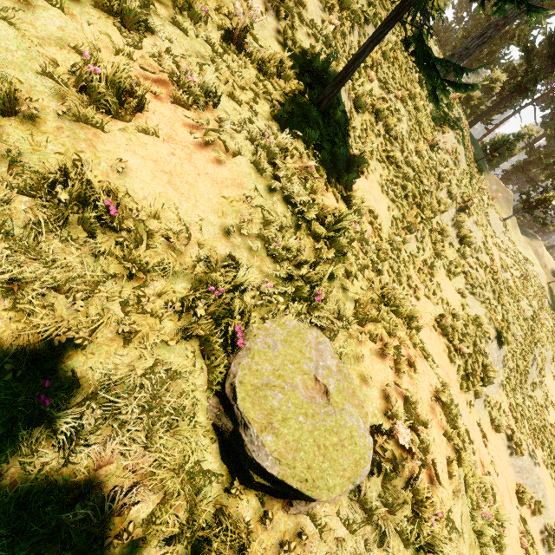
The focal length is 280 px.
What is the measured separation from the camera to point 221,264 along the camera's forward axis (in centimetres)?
296

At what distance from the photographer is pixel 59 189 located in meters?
2.08

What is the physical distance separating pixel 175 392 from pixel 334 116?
5.96m

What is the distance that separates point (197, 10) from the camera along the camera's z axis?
4.24 meters

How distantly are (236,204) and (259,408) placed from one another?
223cm

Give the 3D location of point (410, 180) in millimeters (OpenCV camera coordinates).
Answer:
(4628, -3362, 9648)

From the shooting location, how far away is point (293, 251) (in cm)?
360

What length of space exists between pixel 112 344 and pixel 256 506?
1766 mm

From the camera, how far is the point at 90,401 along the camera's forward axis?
196cm

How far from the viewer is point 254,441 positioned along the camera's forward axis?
2.04 metres

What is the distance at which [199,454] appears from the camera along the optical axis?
2287 mm

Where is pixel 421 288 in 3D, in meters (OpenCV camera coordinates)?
(4.58, 0.35, 8.86)

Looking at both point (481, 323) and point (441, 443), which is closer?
point (441, 443)

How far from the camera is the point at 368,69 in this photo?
931 centimetres

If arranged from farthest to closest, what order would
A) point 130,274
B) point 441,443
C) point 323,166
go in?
1. point 323,166
2. point 441,443
3. point 130,274

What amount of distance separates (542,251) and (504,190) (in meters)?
12.4

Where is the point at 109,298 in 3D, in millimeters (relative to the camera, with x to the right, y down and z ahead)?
(-1348, 171, 2229)

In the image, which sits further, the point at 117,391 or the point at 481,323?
the point at 481,323

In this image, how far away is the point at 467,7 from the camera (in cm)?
5775

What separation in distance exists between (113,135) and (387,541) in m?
4.48

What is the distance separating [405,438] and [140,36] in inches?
204

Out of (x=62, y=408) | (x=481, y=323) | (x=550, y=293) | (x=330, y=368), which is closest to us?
(x=62, y=408)

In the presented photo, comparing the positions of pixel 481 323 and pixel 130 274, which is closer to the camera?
pixel 130 274
